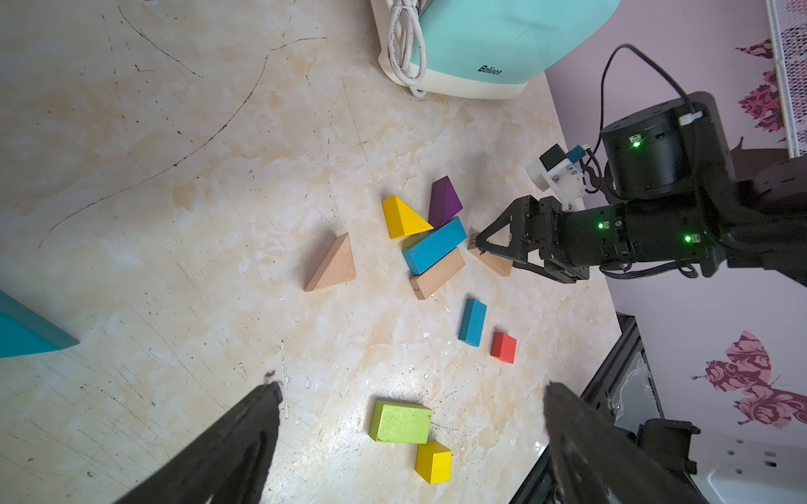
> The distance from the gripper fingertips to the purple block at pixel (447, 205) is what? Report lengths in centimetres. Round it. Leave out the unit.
26
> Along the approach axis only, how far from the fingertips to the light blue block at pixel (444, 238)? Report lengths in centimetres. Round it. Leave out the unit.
24
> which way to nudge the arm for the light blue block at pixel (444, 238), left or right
right
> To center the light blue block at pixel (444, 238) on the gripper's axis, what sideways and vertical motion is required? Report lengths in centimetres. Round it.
5 right; 6 down
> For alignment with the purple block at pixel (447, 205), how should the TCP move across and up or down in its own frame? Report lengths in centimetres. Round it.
5 right; 3 down
